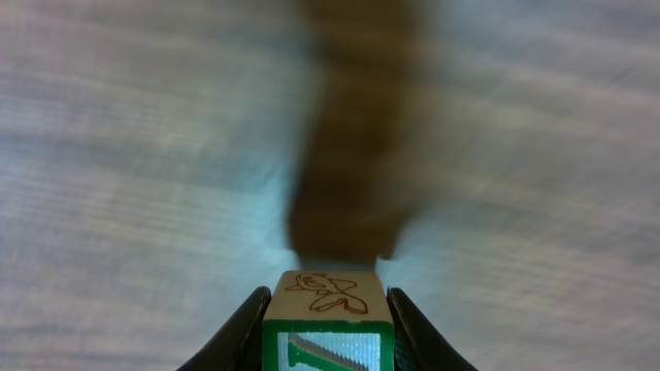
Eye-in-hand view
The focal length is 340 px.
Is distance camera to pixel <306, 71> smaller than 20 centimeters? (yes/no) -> Yes
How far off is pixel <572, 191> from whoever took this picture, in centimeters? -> The depth is 9.0 centimeters.
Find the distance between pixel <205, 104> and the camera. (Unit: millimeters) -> 88 millimeters or so.
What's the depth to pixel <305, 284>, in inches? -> Pixel <305, 284> sits about 3.5 inches away.
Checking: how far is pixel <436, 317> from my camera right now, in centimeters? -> About 11.9 centimeters.
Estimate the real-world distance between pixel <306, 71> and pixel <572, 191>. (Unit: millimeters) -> About 78 millimeters.
